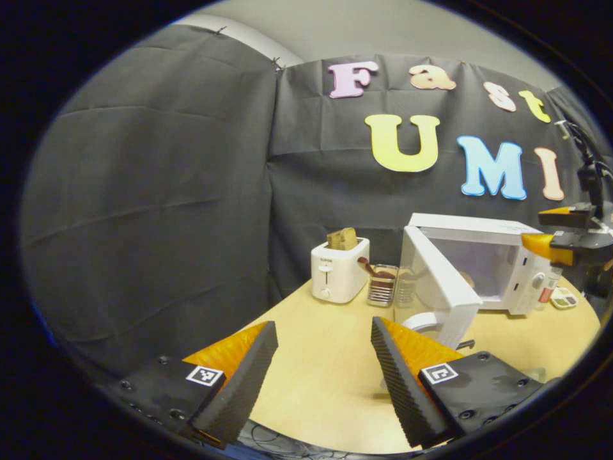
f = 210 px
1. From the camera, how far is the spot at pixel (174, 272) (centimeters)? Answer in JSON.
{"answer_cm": 57.9}
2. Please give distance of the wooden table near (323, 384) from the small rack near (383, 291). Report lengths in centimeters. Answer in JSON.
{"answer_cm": 35.1}
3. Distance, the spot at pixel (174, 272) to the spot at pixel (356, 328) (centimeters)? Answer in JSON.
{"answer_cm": 60.4}
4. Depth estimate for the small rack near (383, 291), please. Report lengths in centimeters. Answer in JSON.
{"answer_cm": 53.2}
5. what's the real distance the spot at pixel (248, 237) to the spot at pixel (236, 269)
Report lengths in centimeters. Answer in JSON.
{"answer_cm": 16.9}
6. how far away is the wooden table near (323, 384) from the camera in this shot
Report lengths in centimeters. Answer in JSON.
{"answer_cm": 26.8}
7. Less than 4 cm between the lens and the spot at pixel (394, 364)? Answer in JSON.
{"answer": false}
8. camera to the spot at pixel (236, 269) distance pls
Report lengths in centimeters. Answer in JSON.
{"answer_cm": 81.6}
